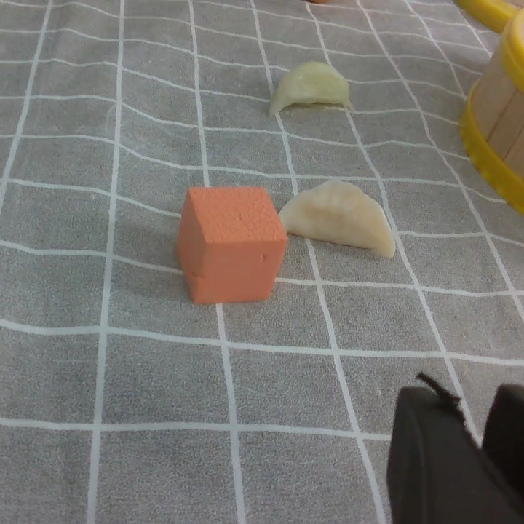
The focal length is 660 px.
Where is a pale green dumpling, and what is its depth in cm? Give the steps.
Position in the image: (311, 84)
Endpoints: (275, 89), (348, 84)
Span in pixels = sqrt((348 - 275)**2 + (89 - 84)**2) = 73 px
Physical span ~ 4.7 cm
Distance = focal length * physical span / span in pixels = 660 * 4.7 / 73 = 42.5 cm
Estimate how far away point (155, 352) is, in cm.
24.9
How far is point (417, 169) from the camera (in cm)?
38.3
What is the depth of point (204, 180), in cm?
33.3
